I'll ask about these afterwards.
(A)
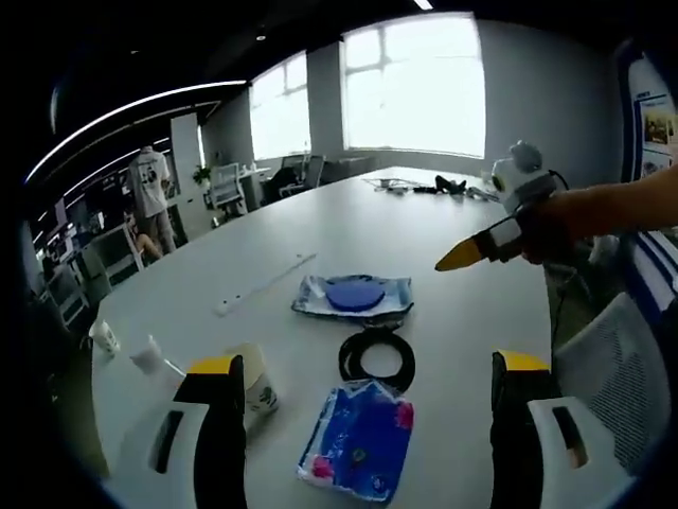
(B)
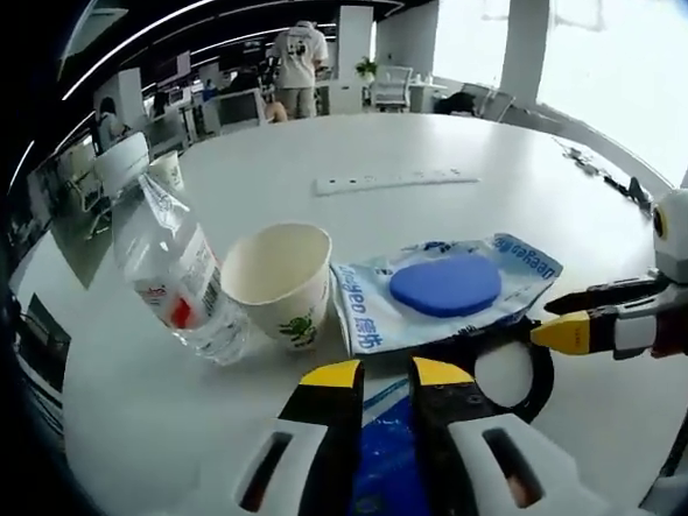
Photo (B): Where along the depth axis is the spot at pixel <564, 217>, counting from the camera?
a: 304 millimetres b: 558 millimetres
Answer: a
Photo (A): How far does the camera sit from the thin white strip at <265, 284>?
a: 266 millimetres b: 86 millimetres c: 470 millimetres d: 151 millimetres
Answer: c
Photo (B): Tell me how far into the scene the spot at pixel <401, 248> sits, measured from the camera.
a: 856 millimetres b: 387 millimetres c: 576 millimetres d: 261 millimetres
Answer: d
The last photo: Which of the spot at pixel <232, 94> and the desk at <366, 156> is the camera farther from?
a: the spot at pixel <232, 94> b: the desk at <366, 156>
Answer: a
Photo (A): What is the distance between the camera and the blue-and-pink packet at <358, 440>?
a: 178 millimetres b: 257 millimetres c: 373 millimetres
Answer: a
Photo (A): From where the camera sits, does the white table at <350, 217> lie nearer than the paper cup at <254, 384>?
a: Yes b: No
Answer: b
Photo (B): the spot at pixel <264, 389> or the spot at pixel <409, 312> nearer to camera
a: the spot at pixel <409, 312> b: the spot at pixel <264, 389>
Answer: b
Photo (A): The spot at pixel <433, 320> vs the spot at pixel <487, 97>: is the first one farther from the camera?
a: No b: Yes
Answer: a
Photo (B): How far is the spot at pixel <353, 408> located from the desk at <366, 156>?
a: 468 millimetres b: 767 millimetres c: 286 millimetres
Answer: a
